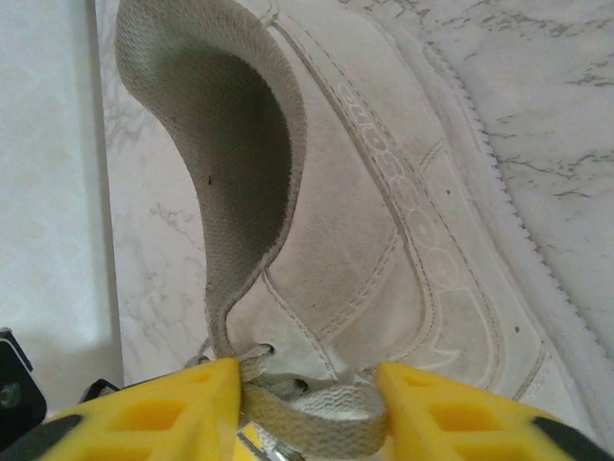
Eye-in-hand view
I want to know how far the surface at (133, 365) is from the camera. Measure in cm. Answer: 49.3 cm.
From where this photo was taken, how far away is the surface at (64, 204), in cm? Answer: 53.2 cm.
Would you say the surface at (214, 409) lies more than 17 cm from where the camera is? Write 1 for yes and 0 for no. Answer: 0
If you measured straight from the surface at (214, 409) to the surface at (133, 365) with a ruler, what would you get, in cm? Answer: 49.0 cm.
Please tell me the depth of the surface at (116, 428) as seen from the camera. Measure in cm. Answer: 6.4 cm.
